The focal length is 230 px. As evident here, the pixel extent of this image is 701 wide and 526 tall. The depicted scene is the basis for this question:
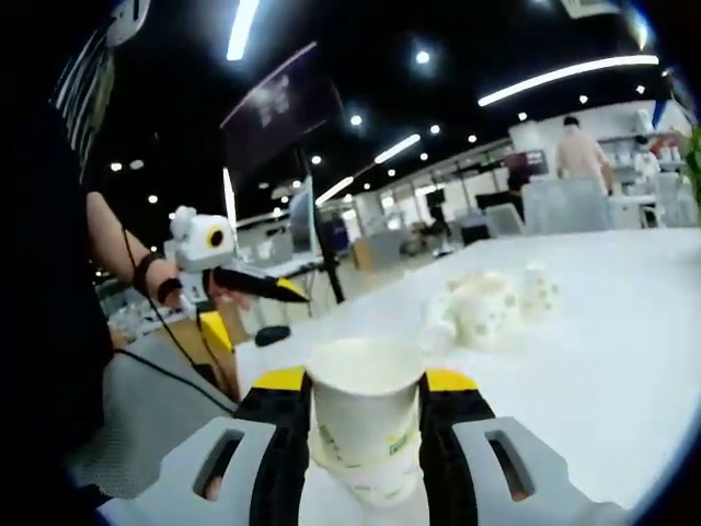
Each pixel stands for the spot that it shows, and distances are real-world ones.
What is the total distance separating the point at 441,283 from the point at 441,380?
0.586 m

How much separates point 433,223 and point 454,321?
5187mm

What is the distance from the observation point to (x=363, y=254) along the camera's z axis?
5.401 meters

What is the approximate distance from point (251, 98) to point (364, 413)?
39.72 inches

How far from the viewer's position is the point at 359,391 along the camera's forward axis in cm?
8.3

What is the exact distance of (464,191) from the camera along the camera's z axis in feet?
16.511

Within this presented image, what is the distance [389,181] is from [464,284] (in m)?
5.399

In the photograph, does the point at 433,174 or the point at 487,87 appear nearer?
the point at 487,87

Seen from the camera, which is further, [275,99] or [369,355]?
[275,99]

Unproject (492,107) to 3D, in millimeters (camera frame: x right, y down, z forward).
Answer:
(2446, -3009, 3121)

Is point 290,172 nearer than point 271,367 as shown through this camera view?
No

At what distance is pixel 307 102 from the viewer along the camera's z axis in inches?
21.96

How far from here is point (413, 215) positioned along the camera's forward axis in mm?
5376

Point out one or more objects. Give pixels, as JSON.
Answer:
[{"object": "white table", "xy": [613, 362]}]

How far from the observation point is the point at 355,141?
4.103m

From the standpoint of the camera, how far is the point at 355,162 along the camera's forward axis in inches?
197.11

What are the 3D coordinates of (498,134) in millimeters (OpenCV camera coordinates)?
(3223, -3150, 4161)

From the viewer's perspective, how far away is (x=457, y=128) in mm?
4009
